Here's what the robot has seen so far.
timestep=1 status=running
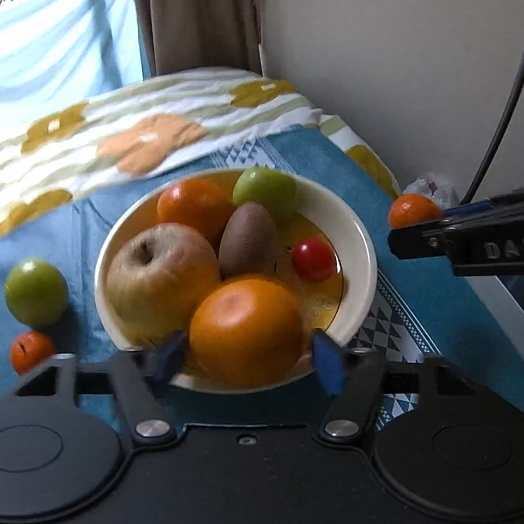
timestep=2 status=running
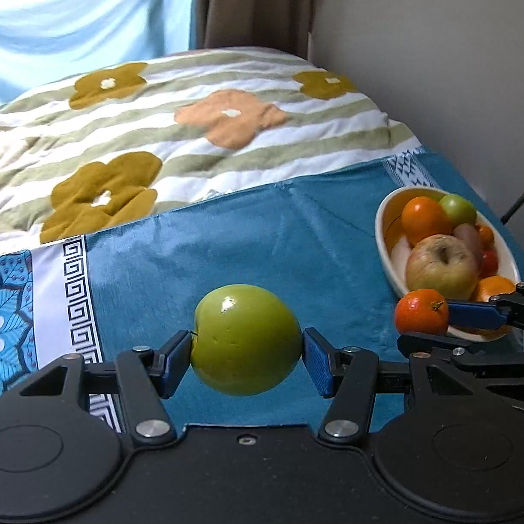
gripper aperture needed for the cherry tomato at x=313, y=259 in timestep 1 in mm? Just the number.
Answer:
31
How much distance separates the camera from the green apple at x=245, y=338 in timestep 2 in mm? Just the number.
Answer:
128
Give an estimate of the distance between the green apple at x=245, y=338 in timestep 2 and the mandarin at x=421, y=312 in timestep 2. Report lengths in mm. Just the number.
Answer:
119
